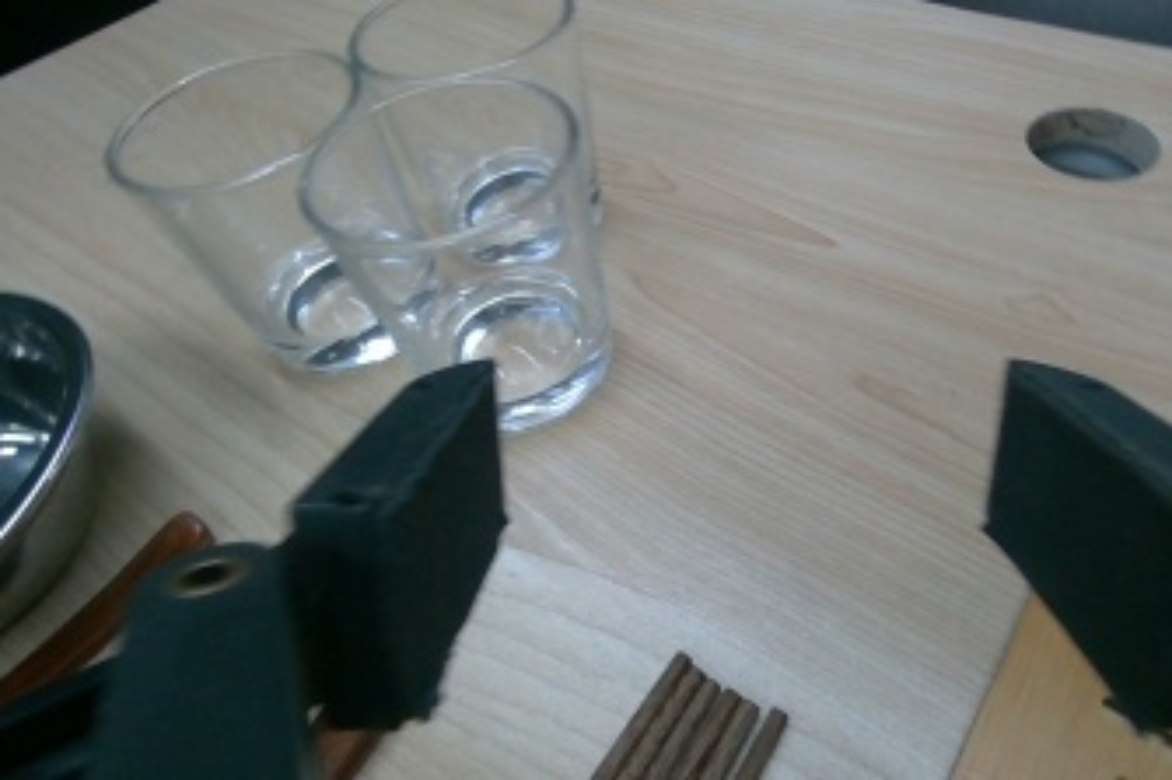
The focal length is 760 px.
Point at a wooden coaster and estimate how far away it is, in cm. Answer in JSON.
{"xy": [1047, 732], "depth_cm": 17.2}
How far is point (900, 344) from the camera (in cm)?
24.8
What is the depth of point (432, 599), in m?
0.073
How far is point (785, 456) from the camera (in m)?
0.225
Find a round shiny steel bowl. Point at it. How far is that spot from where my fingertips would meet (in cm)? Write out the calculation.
Where the fingertips would meet: pixel (743, 404), depth ≈ 11.2 cm
Round shiny steel bowl: pixel (19, 362), depth ≈ 23.9 cm
Forward = object depth - fingertip depth = 23.9 - 11.2 = 12.7 cm
Right of the fingertips ≈ -22.0 cm
Down from the fingertips ≈ -0.6 cm
Distance = sqrt(forward^2 + right^2 + down^2) = sqrt(12.7^2 + (-22.0)^2 + (-0.6)^2) = 25.4 cm
